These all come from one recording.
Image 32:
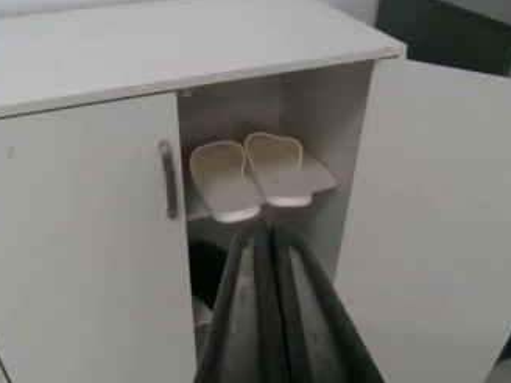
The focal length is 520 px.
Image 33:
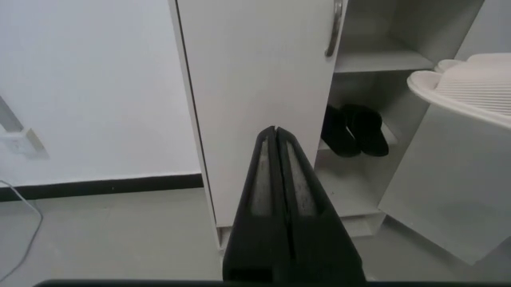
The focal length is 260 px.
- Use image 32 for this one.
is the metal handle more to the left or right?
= left
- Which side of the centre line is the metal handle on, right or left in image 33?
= right
